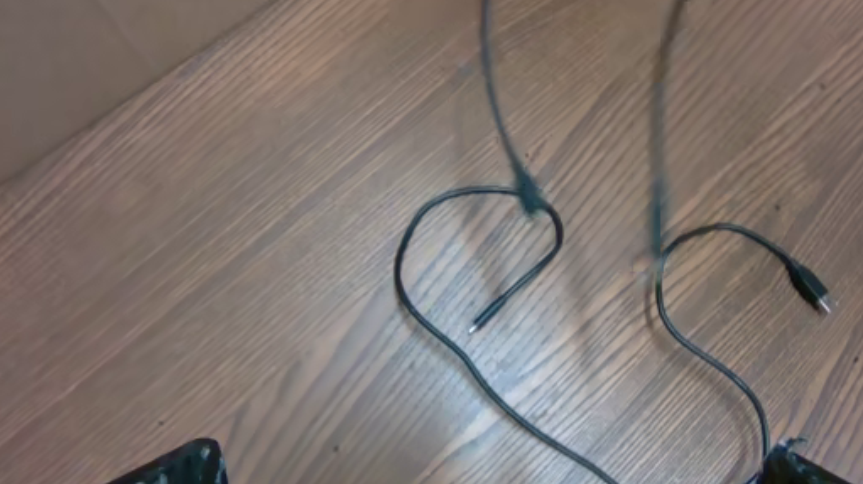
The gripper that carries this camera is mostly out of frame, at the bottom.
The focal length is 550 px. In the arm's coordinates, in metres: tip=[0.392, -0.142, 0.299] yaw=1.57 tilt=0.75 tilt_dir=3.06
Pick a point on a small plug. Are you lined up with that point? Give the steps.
Small plug: at (808, 284)
Going straight down, the gripper lands at: (465, 452)
Offset right in the image ≈ 0.274 m
Offset up in the image ≈ 0.130 m
Image right, in the arm's axes = (cos(yaw), sin(yaw)) = (cos(1.57), sin(1.57)) = (0.001, 1.000)
Image up, in the arm's axes = (-sin(yaw), cos(yaw)) = (-1.000, 0.001)
Move = offset right × image right + offset up × image up = 0.274 × (0.001, 1.000) + 0.130 × (-1.000, 0.001) = (-0.130, 0.274) m
Goal = tip + move = (0.392, -0.142) + (-0.130, 0.274) = (0.262, 0.132) m
Length of the move = √((-0.130)² + 0.274²) = 0.303 m
Lined up (within 0.02 m)? 0.303 ≥ 0.02, so no
